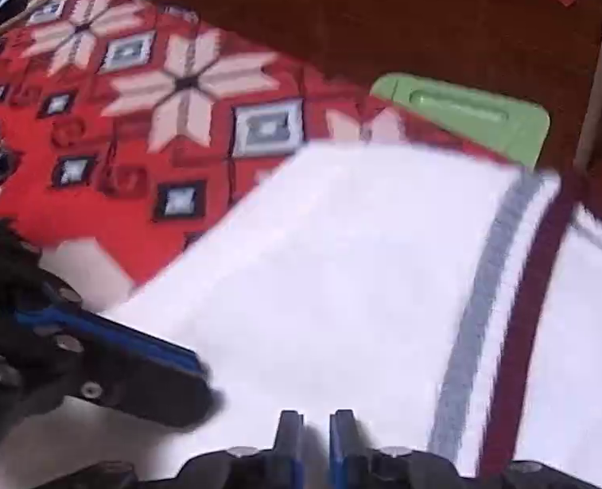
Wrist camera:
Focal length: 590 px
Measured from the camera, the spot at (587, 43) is 1.044 metres away.
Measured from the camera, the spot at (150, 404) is 0.162 metres away.
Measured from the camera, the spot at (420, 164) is 0.222 metres away.
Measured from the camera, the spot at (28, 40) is 0.385 metres away.
